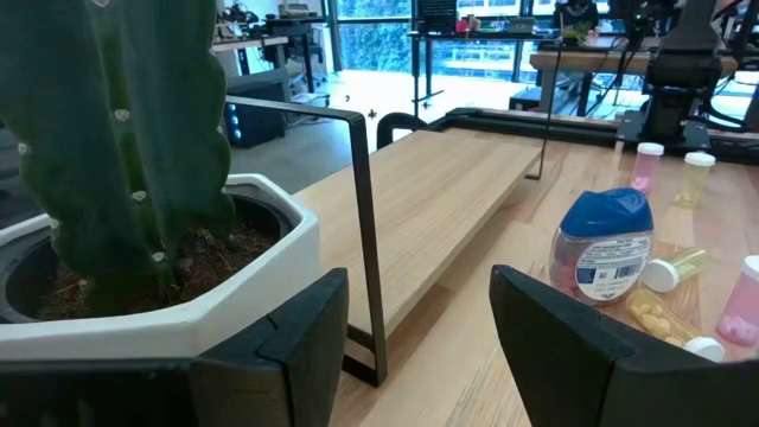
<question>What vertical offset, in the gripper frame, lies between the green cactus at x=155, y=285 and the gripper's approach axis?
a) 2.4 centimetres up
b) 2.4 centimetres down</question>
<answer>b)</answer>
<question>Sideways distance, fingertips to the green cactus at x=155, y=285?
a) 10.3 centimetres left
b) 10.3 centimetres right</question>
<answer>a)</answer>
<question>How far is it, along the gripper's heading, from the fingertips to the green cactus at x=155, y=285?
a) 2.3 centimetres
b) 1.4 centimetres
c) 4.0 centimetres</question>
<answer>c)</answer>
